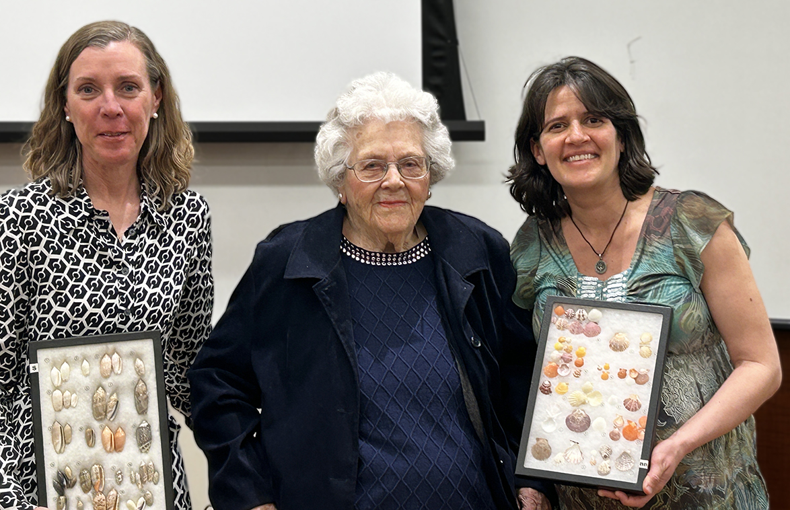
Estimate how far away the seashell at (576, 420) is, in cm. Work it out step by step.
Edges: (565, 420), (590, 420)
Real size ≈ 5.6 cm
Size in the image = 590 − 565 = 25 px
Focal length ≈ 780 px
Distance = focal length × real size / size in the image = 780 × 5.6 / 25 = 174.7 cm
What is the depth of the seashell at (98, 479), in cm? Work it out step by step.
Edges: (96, 464), (100, 491)
Real size ≈ 6.1 cm
Size in the image = √((100 − 96)² + (491 − 464)²) = 27 px
Distance = focal length × real size / size in the image = 780 × 6.1 / 27 = 176.2 cm
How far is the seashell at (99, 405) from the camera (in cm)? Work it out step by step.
Edges: (100, 385), (100, 420)
Real size ≈ 7.7 cm
Size in the image = 420 − 385 = 35 px
Distance = focal length × real size / size in the image = 780 × 7.7 / 35 = 171.6 cm
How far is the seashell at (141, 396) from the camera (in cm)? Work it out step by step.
Edges: (139, 378), (143, 414)
Real size ≈ 8.0 cm
Size in the image = √((143 − 139)² + (414 − 378)²) = 36 px
Distance = focal length × real size / size in the image = 780 × 8.0 / 36 = 173.3 cm
